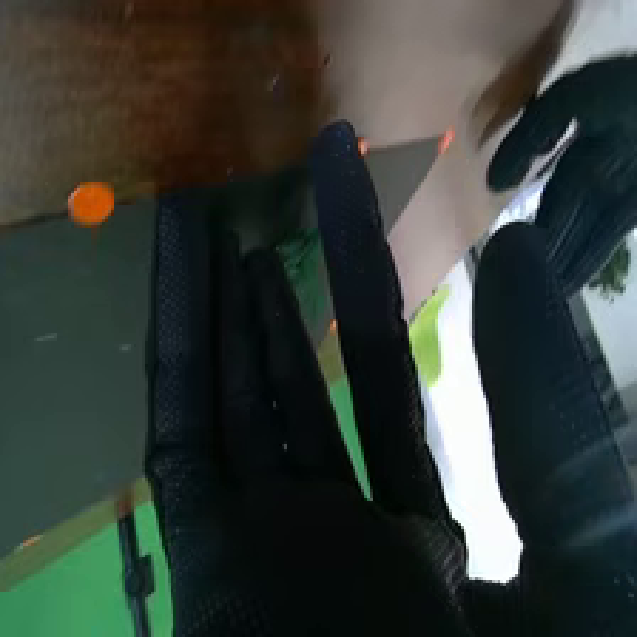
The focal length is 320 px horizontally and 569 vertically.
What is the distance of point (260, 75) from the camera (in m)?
0.111

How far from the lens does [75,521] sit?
1.106 feet

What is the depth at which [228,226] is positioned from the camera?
151 millimetres

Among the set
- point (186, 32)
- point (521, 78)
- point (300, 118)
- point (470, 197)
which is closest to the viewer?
point (186, 32)

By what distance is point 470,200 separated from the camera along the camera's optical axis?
1.066 ft

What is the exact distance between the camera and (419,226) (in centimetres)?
29.1

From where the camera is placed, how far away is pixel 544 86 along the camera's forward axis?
0.802ft

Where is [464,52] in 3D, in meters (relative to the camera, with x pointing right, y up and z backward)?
(0.074, 0.077, -0.166)

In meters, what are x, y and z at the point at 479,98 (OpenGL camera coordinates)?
(0.100, 0.078, -0.202)

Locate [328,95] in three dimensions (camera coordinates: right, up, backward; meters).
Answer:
(0.003, 0.052, -0.133)

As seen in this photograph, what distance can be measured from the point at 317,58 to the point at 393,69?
4.4 centimetres

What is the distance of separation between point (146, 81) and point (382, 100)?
103 millimetres

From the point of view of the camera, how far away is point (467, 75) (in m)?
0.180

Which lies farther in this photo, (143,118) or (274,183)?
(274,183)

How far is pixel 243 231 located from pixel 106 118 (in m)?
0.071

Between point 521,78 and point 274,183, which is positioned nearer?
point 274,183

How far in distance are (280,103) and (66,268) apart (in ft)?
0.291

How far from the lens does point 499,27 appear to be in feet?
0.548

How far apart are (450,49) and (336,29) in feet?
0.239

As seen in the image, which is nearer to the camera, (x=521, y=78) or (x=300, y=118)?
(x=300, y=118)

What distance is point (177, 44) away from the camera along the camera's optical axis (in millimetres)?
91

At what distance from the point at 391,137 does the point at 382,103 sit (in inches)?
0.97

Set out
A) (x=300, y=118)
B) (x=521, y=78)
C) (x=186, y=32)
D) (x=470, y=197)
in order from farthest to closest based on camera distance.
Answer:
(x=470, y=197) → (x=521, y=78) → (x=300, y=118) → (x=186, y=32)
